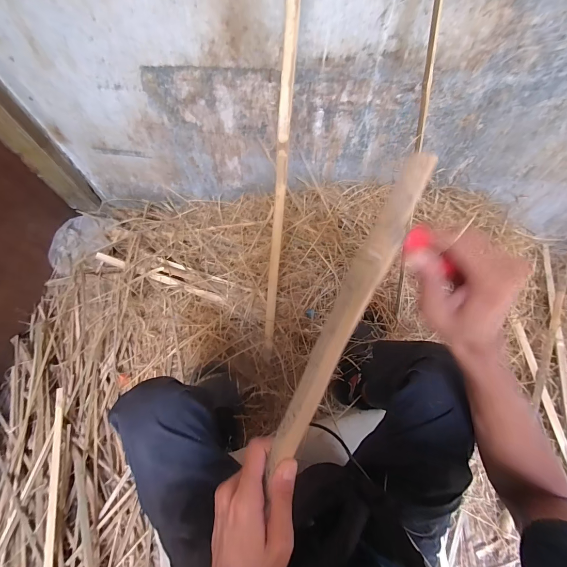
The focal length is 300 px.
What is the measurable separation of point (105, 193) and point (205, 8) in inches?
31.03

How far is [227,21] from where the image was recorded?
589 mm

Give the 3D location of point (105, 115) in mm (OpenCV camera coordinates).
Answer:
(-490, -460, 818)

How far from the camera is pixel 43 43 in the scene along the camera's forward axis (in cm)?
66.0

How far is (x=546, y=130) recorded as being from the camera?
699mm

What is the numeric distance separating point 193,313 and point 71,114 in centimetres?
65.7

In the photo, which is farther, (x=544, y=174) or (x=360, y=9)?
(x=544, y=174)

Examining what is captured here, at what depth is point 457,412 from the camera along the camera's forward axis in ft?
1.29

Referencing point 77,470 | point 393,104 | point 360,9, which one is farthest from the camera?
point 77,470

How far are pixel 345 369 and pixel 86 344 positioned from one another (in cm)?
82.3

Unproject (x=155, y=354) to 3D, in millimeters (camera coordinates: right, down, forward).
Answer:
(-410, 228, 956)

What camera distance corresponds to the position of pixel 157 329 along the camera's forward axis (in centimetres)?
98.7

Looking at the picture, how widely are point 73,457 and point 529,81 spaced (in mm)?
1398

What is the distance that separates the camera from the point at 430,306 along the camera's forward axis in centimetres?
25.9

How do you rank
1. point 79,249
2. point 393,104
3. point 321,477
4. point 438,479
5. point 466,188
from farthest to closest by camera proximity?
point 79,249 > point 466,188 > point 393,104 > point 321,477 > point 438,479

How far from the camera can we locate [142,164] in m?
0.97

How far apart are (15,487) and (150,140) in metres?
0.99

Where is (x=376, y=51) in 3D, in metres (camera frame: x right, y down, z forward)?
(0.188, -0.468, 0.602)

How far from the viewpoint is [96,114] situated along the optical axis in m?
0.81

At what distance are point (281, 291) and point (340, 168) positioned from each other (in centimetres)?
40.3

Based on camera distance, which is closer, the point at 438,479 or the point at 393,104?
the point at 438,479

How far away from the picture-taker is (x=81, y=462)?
796 mm

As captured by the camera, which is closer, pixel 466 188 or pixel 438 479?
pixel 438 479
